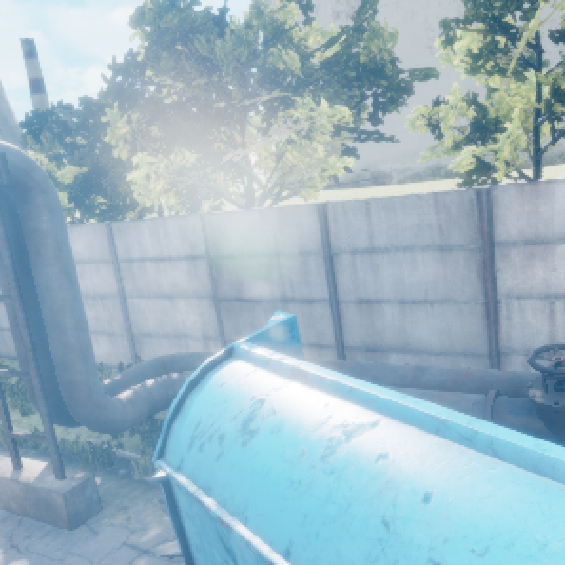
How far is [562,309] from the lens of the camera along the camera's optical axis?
973cm

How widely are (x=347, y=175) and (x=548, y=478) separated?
78392mm

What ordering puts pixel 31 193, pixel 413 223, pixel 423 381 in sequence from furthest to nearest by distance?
1. pixel 413 223
2. pixel 423 381
3. pixel 31 193

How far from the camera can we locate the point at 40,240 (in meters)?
8.31

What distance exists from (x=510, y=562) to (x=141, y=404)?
7615 millimetres

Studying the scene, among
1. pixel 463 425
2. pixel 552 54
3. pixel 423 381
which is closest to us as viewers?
pixel 463 425

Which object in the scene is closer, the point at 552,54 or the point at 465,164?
the point at 465,164

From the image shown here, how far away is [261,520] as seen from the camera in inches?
168

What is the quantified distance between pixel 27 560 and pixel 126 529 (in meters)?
1.29

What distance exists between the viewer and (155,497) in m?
8.89

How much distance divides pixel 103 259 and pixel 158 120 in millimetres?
3610

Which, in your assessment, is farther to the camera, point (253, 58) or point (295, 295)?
point (253, 58)

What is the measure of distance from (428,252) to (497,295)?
4.39 ft

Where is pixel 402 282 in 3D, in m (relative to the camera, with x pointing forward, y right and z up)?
(10.91, 2.13, -0.02)

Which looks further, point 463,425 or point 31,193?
point 31,193

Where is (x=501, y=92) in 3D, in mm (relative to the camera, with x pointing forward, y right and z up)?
(16092, 5621, 4863)

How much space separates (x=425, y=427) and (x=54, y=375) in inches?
273

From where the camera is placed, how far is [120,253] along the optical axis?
14.5 meters

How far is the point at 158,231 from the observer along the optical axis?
13727 millimetres

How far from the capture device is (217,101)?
48.5 feet

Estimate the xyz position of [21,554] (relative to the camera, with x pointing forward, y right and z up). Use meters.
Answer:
(7.86, -3.48, -3.63)

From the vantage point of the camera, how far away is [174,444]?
558 centimetres

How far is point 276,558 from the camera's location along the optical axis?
13.0 ft
